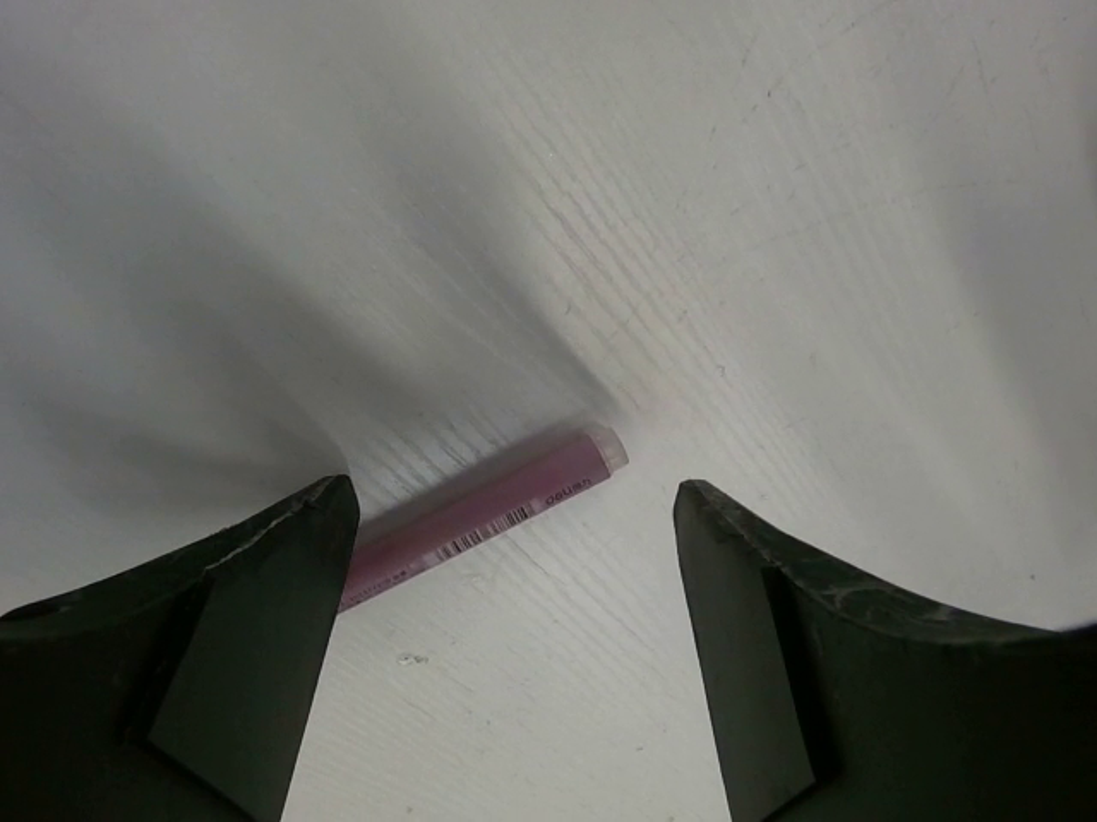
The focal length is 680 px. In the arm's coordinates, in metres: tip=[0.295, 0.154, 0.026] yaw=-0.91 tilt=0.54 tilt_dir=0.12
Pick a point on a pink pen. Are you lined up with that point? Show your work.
Pink pen: pixel (499, 516)
Going straight down, the gripper lands at: (507, 484)
Offset right in the picture ≈ -0.003 m
Offset up in the picture ≈ -0.007 m
Picture right, in the arm's axes = (cos(yaw), sin(yaw)) = (cos(-0.91), sin(-0.91)) = (0.614, -0.790)
Picture up, in the arm's axes = (-sin(yaw), cos(yaw)) = (0.790, 0.614)
Move = offset right * picture right + offset up * picture up = -0.003 * (0.614, -0.790) + (-0.007) * (0.790, 0.614) = (-0.007, -0.002) m
Target = tip + move = (0.295, 0.154) + (-0.007, -0.002) = (0.288, 0.152) m
Distance to move = sqrt((-0.007)^2 + (-0.002)^2) = 0.007 m
Lined up (within 0.02 m)? 0.007 < 0.02, so yes
